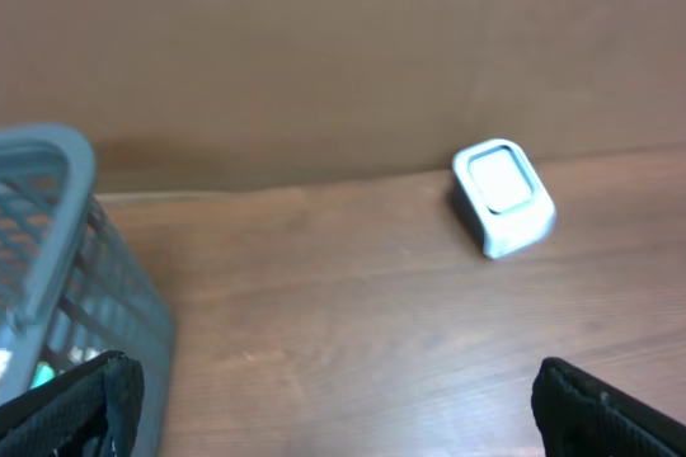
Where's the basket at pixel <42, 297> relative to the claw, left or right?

left

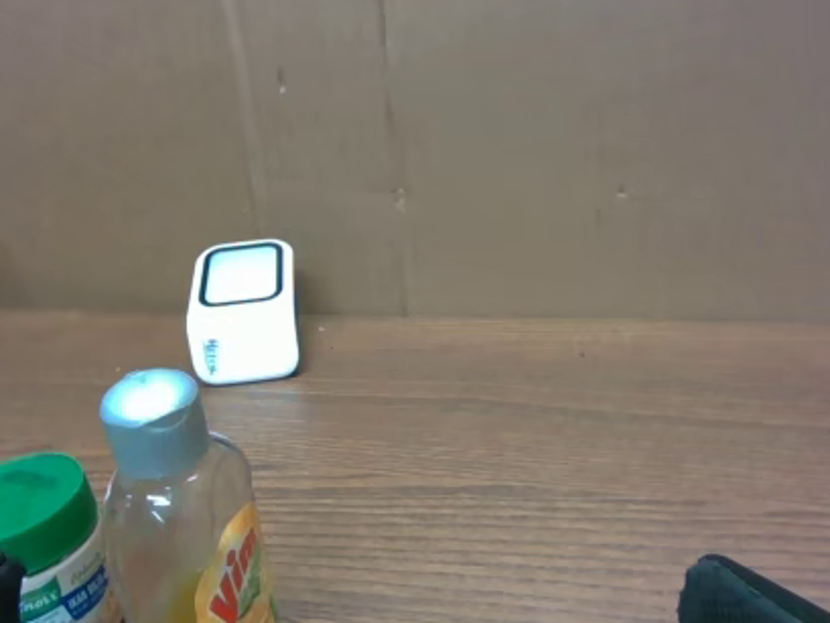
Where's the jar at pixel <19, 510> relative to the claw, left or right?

left

